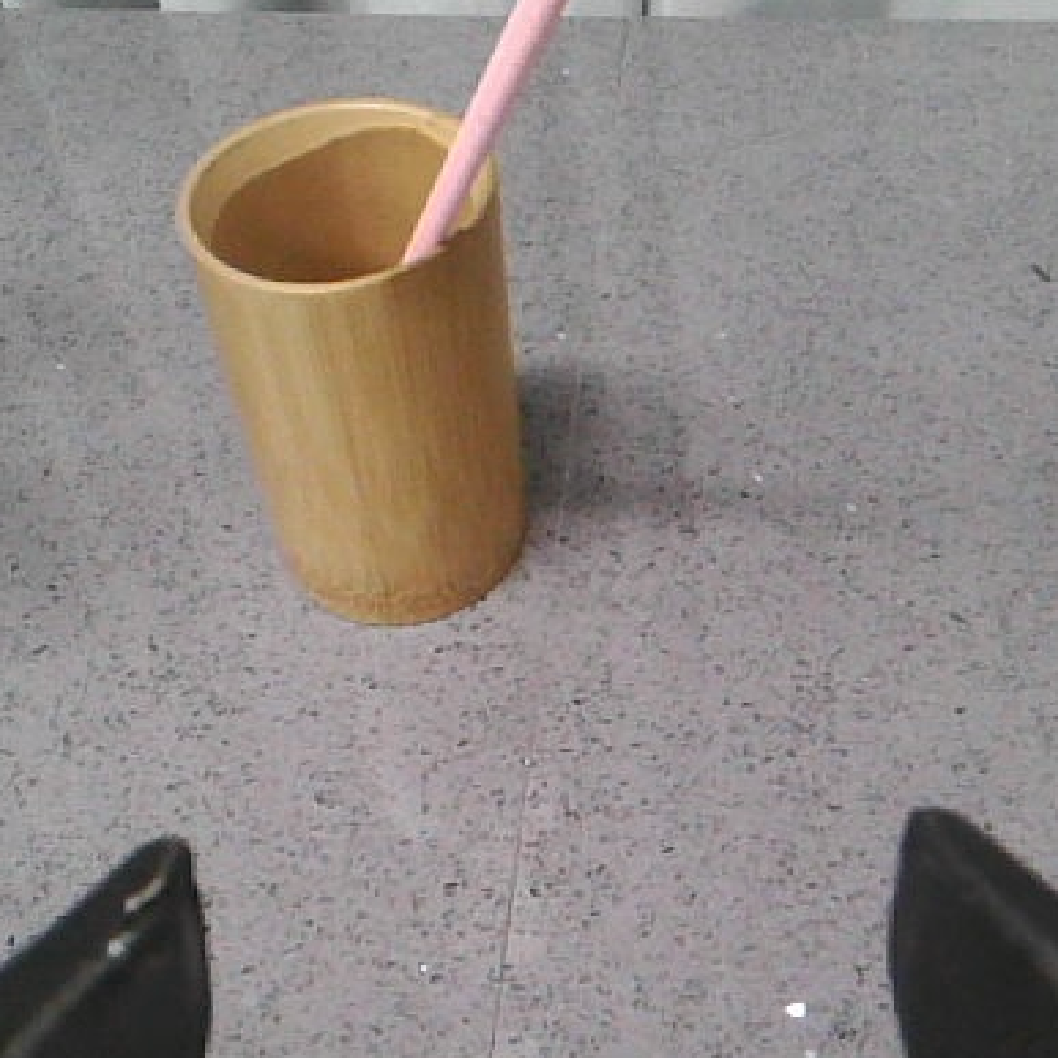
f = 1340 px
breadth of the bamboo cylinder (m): 0.075
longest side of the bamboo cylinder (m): 0.147
